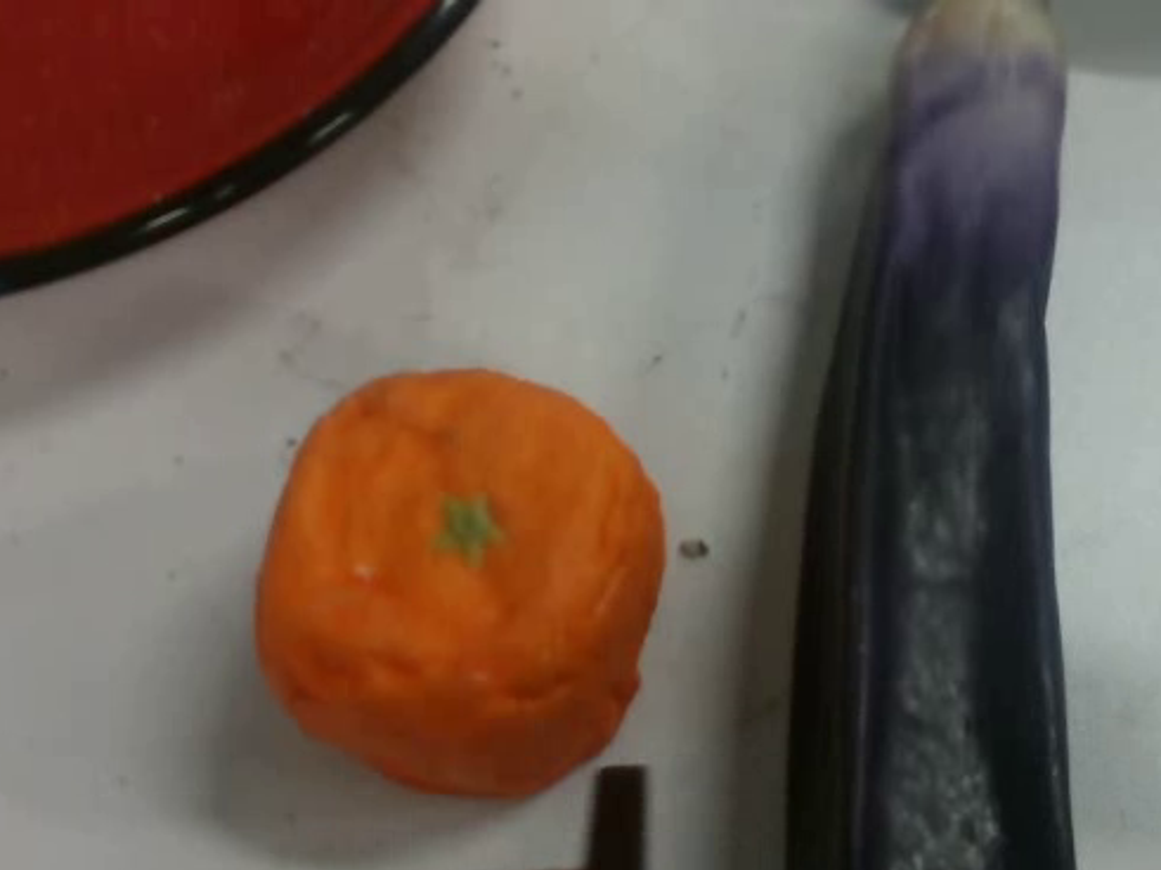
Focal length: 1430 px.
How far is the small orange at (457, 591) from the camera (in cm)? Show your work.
Actual size ≈ 6.0 cm
Edges: (414, 786), (505, 376)
Size in pixels = √((505 - 414)² + (786 - 376)²) = 420 px
Distance from the camera = focal length × actual size / size in pixels = 1430 × 6.0 / 420 = 20.4 cm
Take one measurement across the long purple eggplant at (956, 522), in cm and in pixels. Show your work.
Actual size ≈ 3.7 cm
Edges: (809, 526), (1050, 521)
Size in pixels = √((1050 - 809)² + (526 - 521)²) = 241 px
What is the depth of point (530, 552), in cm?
18.7
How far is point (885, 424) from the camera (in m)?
0.22
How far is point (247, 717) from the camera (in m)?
0.23
